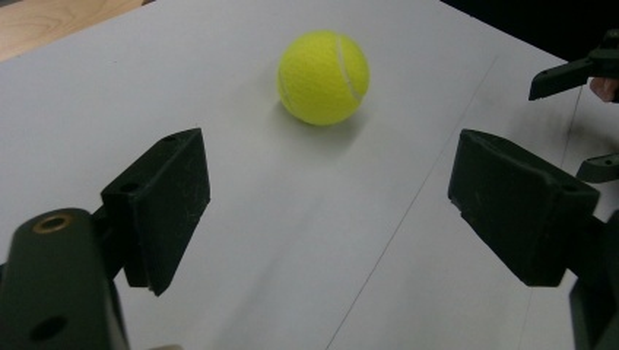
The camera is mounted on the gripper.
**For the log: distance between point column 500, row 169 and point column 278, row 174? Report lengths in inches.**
6.0 inches

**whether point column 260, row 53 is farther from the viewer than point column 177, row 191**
yes

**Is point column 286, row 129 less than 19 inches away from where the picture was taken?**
yes

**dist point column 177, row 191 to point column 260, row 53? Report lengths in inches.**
9.3 inches

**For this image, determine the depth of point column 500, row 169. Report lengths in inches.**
3.2 inches

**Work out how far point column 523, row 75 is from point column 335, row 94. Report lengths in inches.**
10.5 inches

